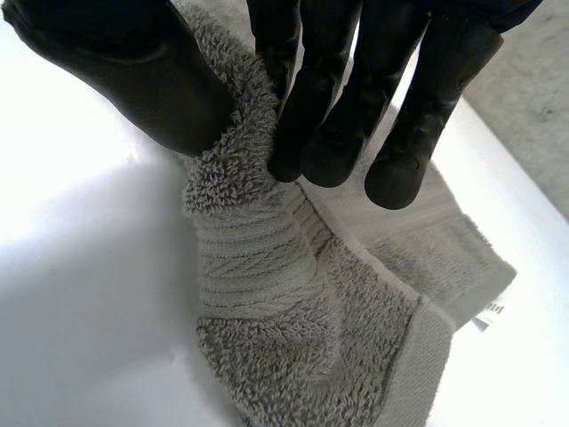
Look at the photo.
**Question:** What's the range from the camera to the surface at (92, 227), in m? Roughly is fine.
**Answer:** 0.14 metres.

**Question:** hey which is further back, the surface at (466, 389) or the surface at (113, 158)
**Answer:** The surface at (466, 389).

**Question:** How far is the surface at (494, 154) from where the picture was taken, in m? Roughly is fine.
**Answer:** 0.53 metres.

